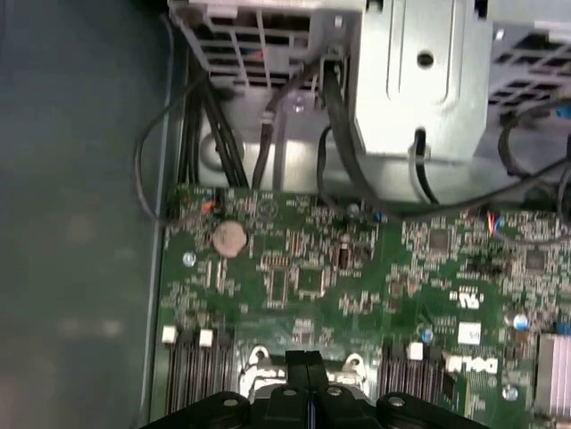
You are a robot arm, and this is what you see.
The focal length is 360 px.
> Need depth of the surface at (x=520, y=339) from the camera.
20.4 cm
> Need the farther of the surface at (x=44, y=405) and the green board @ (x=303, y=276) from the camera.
the green board @ (x=303, y=276)
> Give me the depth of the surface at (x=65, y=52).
10.7 cm
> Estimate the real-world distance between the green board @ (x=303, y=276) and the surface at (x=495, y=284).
11.3 cm
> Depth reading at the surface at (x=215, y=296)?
20.9 cm
